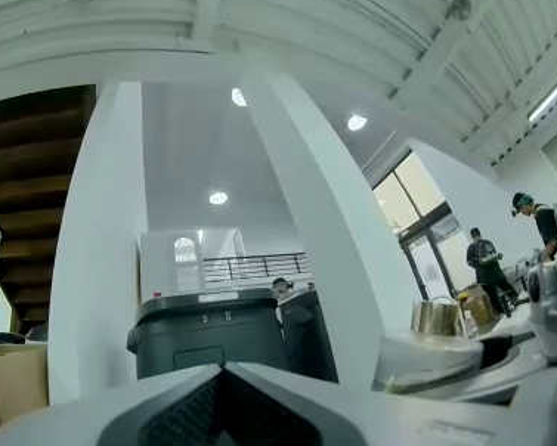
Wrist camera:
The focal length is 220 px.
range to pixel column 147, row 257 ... 62 in.
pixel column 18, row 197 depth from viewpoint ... 40 in.
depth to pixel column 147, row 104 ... 141 in.
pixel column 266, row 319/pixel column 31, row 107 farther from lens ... Pixel column 31, row 107.
